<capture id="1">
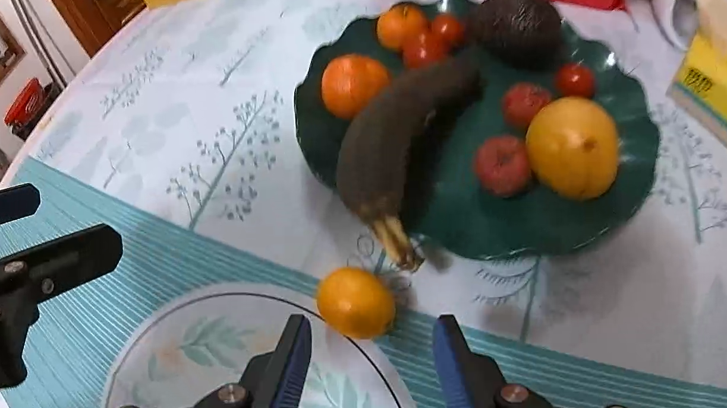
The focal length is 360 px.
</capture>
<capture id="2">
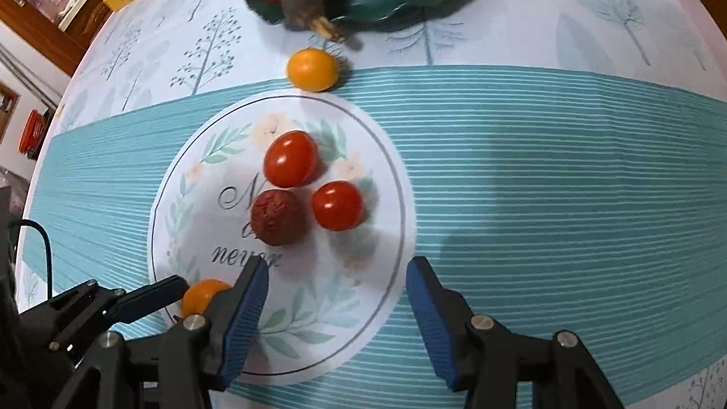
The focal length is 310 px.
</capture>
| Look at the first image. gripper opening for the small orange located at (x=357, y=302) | 38 mm |
